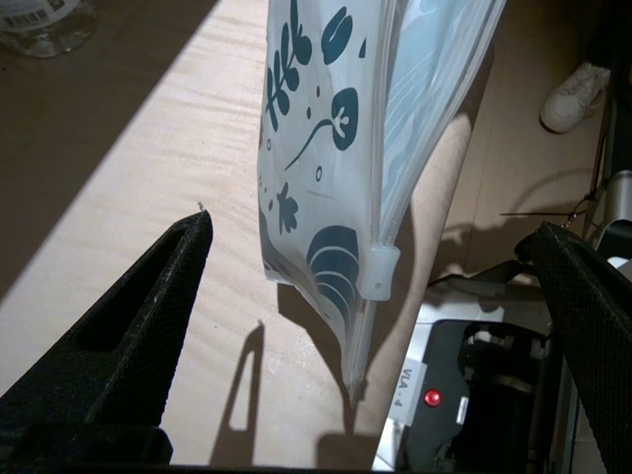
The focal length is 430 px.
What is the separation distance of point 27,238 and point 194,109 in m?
0.123

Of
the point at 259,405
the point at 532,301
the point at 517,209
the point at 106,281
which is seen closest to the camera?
the point at 259,405

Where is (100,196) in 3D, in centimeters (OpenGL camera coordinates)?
(-12.6, 2.3, -25.7)

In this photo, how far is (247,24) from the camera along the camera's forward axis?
0.316 m

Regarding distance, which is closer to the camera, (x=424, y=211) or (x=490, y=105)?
(x=424, y=211)

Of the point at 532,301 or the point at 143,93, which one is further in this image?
the point at 532,301

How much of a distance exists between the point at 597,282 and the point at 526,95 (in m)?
1.342

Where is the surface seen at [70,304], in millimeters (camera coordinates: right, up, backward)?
(-128, -35, -229)

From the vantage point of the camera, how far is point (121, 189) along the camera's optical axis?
0.259 m

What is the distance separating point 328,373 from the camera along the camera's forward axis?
21.1 cm

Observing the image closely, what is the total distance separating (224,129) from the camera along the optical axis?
0.904ft

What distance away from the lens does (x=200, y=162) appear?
0.265 m

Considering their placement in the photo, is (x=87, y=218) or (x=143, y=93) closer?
(x=87, y=218)

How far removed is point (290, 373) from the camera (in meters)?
0.211

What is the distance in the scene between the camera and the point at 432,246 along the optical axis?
0.247m

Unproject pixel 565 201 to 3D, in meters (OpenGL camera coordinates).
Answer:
(0.657, 0.092, -1.089)

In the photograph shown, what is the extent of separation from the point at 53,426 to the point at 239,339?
0.512ft

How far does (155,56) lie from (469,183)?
37.45 inches

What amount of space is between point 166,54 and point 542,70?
1310mm

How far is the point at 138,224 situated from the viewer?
0.248 meters

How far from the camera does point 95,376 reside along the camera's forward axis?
7.4 centimetres

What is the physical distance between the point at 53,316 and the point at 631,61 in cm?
54.1

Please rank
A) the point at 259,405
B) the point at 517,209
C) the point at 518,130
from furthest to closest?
the point at 518,130, the point at 517,209, the point at 259,405
